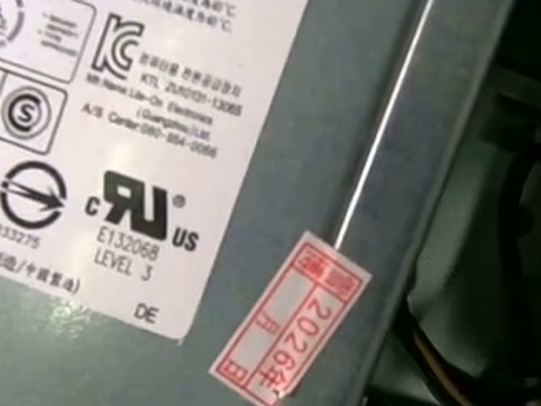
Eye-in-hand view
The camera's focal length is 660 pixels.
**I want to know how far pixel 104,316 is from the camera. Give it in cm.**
Looks like 5.7 cm.

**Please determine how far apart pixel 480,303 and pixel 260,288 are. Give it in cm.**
~16.6 cm

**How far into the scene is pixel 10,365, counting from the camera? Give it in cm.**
Its depth is about 5.8 cm.

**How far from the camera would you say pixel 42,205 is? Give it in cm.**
Roughly 5.8 cm from the viewpoint.

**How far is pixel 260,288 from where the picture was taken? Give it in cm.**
About 5.7 cm from the camera.

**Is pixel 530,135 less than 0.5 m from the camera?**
yes

